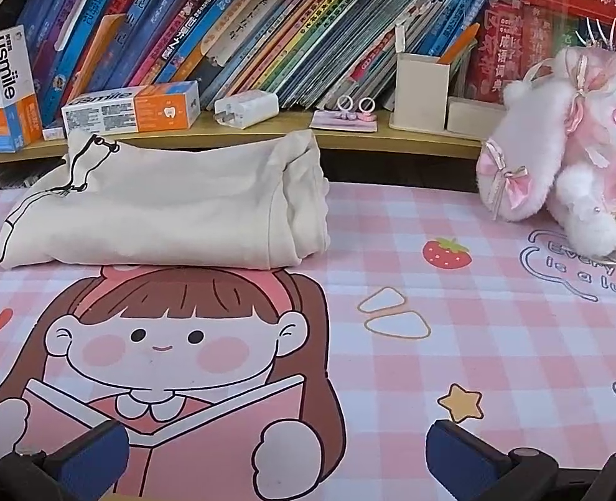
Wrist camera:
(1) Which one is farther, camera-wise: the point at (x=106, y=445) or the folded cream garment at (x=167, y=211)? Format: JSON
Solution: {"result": "folded cream garment at (x=167, y=211)"}
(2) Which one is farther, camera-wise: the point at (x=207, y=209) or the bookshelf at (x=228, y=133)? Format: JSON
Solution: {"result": "bookshelf at (x=228, y=133)"}
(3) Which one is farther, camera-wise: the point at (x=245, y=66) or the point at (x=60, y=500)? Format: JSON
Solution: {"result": "point at (x=245, y=66)"}
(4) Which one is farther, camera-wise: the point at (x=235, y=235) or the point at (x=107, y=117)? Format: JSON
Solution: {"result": "point at (x=107, y=117)"}
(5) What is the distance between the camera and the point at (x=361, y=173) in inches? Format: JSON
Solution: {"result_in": 18.2}
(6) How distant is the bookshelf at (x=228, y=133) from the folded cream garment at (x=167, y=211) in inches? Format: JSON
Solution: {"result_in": 6.4}
